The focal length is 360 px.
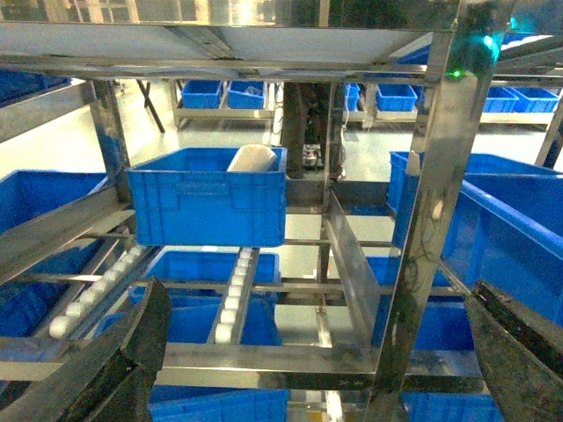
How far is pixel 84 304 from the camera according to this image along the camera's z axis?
0.556 metres

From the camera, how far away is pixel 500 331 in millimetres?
82

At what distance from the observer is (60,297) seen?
0.927 m

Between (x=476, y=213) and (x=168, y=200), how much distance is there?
1.830 feet

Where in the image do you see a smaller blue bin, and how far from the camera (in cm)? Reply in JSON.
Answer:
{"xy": [208, 206], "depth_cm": 71.4}

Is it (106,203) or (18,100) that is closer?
(18,100)

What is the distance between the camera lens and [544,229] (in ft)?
1.389

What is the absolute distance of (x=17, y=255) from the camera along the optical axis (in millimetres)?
712

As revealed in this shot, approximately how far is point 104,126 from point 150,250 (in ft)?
1.464

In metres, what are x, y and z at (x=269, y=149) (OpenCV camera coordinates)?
(-0.055, -0.200, 1.015)

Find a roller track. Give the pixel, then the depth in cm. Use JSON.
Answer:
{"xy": [234, 298], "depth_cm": 57.8}

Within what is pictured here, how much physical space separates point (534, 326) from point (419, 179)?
0.236 m

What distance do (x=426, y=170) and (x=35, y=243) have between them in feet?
2.648

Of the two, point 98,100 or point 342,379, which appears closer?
point 342,379

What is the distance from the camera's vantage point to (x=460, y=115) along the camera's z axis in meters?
0.273

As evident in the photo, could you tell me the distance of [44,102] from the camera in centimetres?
79.1

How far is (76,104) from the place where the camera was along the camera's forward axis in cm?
88.3

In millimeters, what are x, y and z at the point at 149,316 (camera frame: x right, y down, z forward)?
(-34, 24, 87)

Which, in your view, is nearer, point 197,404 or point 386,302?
point 386,302
